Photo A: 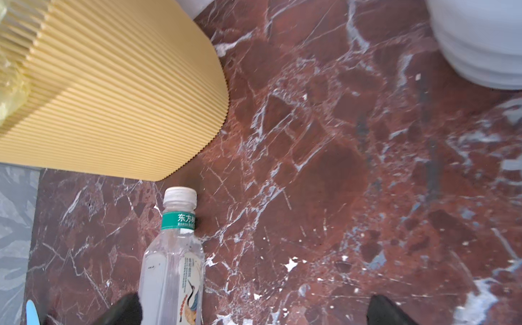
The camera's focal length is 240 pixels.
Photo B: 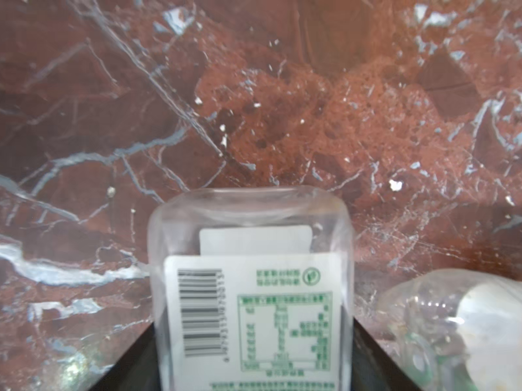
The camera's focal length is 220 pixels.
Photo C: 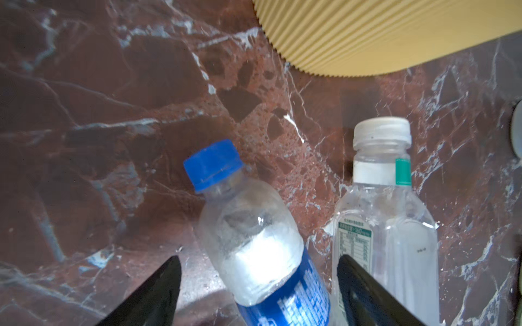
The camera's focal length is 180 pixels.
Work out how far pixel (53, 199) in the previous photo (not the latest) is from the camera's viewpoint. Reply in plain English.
Close to 0.103 m.
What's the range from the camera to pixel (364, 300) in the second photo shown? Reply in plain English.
About 0.117 m.
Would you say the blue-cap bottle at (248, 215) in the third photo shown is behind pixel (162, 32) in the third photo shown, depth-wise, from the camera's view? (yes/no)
no
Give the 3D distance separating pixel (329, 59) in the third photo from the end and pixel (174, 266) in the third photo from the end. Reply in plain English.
About 0.264 m, straight-line.
